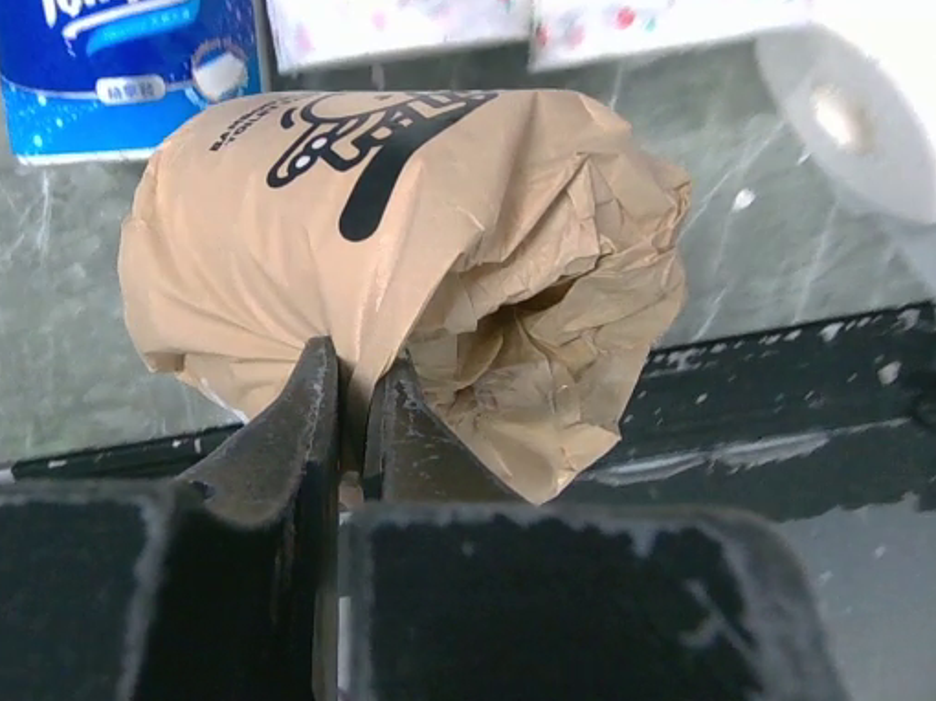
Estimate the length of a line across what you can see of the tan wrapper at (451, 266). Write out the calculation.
Actual size ≈ 13.1 cm
Endpoints: (146, 176), (663, 329)
Size in the image = √((663 − 146)² + (329 − 176)²) = 539 px
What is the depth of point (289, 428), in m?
0.10
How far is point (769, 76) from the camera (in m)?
0.34
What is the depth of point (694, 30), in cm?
24.6
